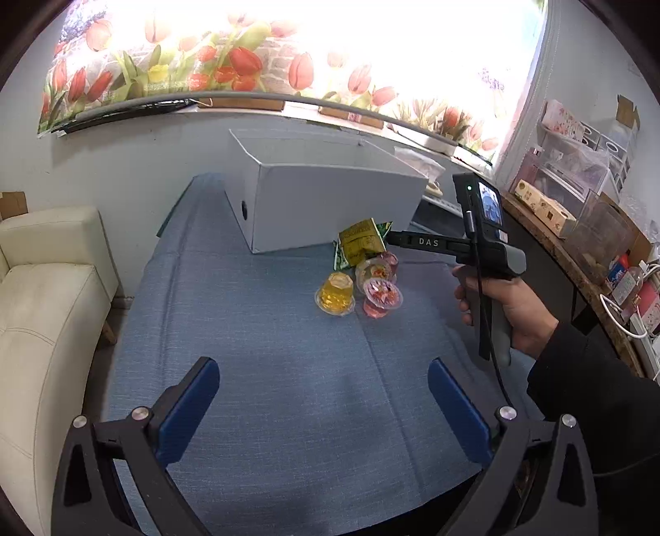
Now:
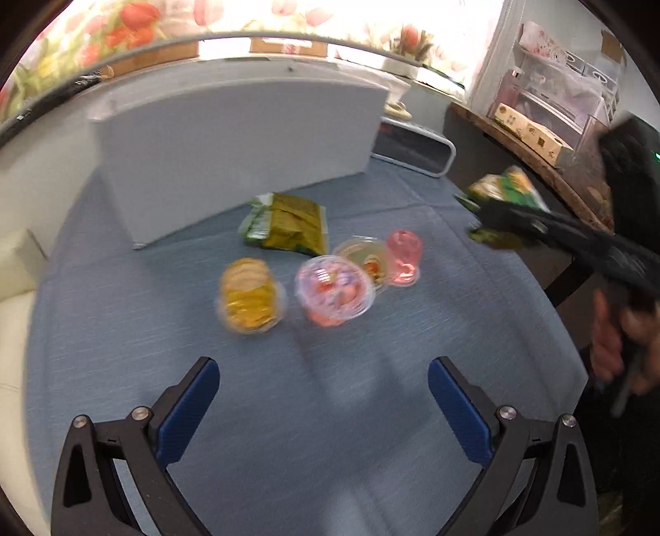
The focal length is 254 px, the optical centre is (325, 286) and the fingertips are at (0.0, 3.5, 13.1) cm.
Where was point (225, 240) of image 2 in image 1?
[316, 262]
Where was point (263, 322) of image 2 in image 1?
[342, 310]
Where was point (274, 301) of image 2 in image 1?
[350, 299]
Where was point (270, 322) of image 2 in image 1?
[346, 311]
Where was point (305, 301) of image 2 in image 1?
[369, 299]
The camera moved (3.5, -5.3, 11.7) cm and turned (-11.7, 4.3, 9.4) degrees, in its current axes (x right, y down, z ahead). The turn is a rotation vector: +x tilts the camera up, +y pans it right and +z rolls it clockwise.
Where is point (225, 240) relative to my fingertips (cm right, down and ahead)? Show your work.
Match in image 1: (316, 262)
Lens distortion: too large to triangulate
Estimated depth ≈ 19.5 cm
Right of the camera ≈ -8.3 cm
Down from the camera ≈ -3.8 cm
Offset = (right, down, depth) - fingertips = (-8.3, -3.8, 19.5) - (0.0, 3.5, 13.1) = (-8.3, -7.3, 6.4) cm
Would the fingertips close on that exact spot? no
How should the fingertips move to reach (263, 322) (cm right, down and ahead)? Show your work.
Match in image 1: (342, 310)
Lens distortion: small
Without the rotation = (342, 310) rotated by (11.7, -4.3, -9.4) degrees = (322, 257)
Disparity in y = 257 - 322 = -65 px
Pixels from centre = 257 - 286 = -29 px
Depth = (focal length * move down - pixels from centre * move ahead) / disparity = (254 * (-5.3) - (-29) * 11.7) / (-65) = (-1346.2 - (-339.3)) / (-65) = -1006.9 / (-65) = 15.5 cm
Right of the camera ≈ -3.9 cm
Down from the camera ≈ 2.3 cm
Offset = (right, down, depth) - fingertips = (-3.9, 2.3, 15.5) - (0.0, 3.5, 13.1) = (-3.9, -1.2, 2.4) cm
Would the fingertips close on that exact spot? no
